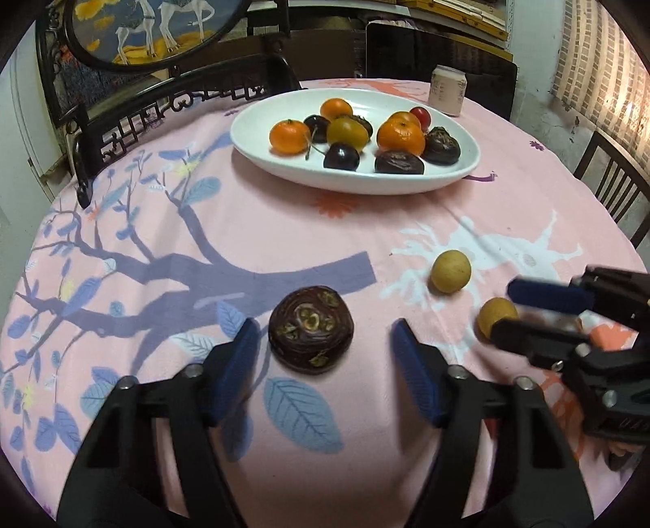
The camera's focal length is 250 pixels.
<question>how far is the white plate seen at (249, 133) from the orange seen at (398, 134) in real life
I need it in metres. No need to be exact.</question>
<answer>Straight line: 0.15m.</answer>
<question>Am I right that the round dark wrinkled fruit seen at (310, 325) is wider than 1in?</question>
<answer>yes</answer>
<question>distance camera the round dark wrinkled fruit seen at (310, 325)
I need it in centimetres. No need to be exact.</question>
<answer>I'd say 10cm.</answer>
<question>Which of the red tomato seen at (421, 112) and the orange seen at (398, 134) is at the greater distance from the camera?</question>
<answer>Probably the red tomato.</answer>
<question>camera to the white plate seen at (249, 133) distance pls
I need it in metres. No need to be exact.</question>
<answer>Looks like 0.22m.</answer>
